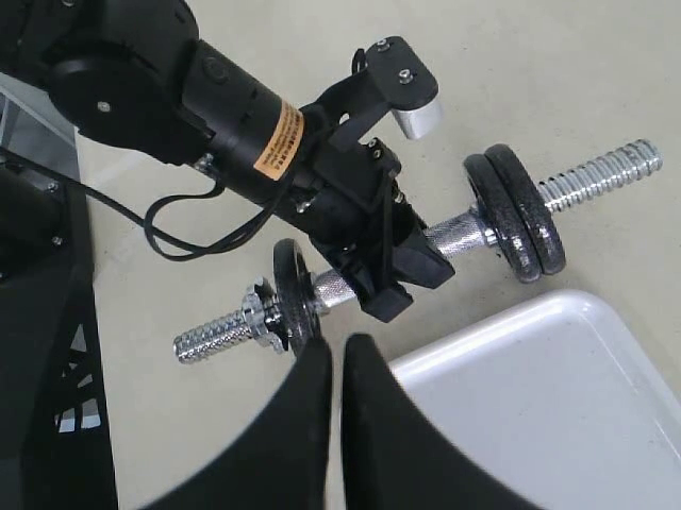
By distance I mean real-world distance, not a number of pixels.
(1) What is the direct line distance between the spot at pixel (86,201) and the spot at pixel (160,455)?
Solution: around 28.5 cm
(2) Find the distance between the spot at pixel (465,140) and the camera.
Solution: around 46.2 cm
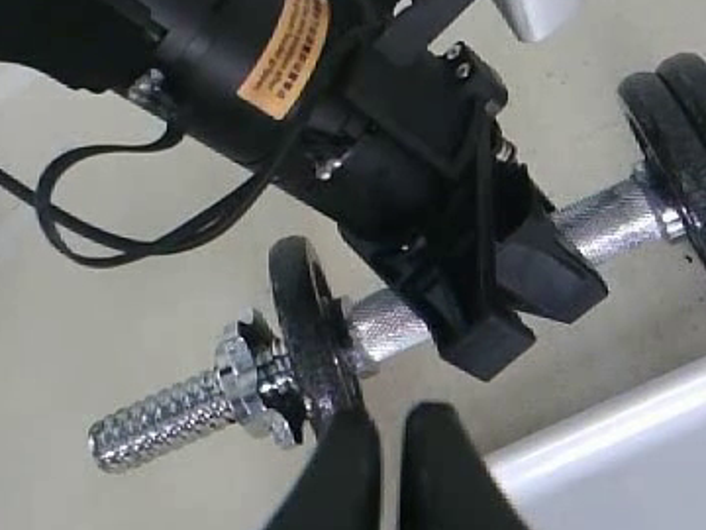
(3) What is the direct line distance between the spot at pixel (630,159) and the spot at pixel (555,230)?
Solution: around 14.5 cm
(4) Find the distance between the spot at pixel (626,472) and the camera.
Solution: around 37.0 cm
